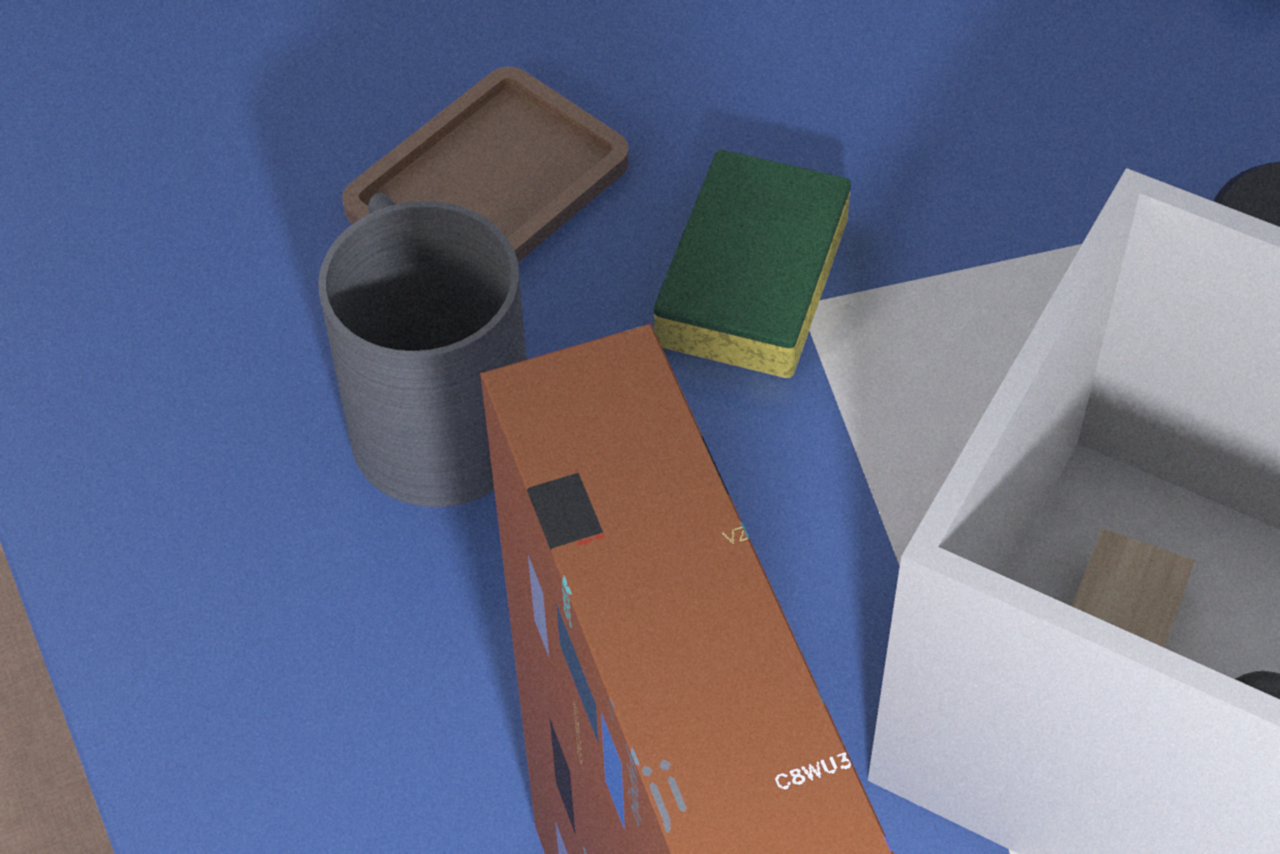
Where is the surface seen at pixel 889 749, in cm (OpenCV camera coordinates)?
(9.7, 12.5, 88.4)

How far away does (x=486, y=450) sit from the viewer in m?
0.971

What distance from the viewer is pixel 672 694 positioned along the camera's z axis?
59.4 centimetres

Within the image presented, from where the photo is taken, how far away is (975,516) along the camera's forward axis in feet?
2.704

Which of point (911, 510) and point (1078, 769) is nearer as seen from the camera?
point (1078, 769)

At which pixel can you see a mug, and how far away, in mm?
(421,305), 1003 mm

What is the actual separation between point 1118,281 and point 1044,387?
8.6 cm

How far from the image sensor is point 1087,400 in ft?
3.199

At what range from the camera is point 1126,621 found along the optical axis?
92.6 cm

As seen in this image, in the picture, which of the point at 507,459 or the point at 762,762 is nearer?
the point at 762,762

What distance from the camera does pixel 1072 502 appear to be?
3.233 feet

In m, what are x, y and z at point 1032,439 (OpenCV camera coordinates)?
(0.151, 0.005, 0.875)

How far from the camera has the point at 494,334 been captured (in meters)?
0.916

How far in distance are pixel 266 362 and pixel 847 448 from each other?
0.267 meters

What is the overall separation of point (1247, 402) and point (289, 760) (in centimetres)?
41.5

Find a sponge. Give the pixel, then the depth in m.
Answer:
(752, 263), 1.032 m

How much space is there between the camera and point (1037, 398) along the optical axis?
33.22 inches

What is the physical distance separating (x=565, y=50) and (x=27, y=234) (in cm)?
28.1

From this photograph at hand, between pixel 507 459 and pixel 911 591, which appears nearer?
pixel 507 459
